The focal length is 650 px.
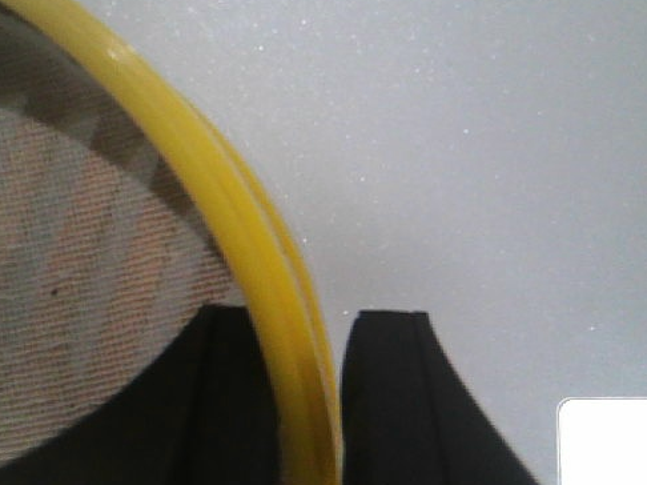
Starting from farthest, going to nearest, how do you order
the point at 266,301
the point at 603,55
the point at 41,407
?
the point at 603,55
the point at 41,407
the point at 266,301

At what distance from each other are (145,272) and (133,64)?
52 mm

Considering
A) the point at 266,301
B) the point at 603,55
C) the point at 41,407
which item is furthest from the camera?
the point at 603,55

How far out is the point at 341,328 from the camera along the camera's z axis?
0.173 metres

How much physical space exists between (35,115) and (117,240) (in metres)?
0.035

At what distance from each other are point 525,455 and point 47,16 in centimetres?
16.0

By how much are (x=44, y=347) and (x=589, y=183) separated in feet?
0.462

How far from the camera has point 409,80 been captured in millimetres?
173

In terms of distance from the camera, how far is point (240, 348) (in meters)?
0.101

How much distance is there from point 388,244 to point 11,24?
0.347ft

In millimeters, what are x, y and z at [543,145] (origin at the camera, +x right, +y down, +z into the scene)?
(58, -26, 172)

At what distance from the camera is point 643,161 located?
17.2 cm

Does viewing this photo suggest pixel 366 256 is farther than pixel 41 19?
Yes

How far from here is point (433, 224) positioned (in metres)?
0.173

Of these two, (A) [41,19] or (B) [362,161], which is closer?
(A) [41,19]

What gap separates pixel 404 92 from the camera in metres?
0.173

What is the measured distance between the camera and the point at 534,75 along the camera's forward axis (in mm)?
172

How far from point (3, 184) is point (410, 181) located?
100 mm

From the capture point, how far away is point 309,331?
0.109 metres

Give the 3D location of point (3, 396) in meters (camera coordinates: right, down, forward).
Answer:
(-0.072, 0.035, 0.150)

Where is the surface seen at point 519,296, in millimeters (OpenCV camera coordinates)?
(51, 14, 173)

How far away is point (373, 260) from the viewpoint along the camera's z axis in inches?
6.82
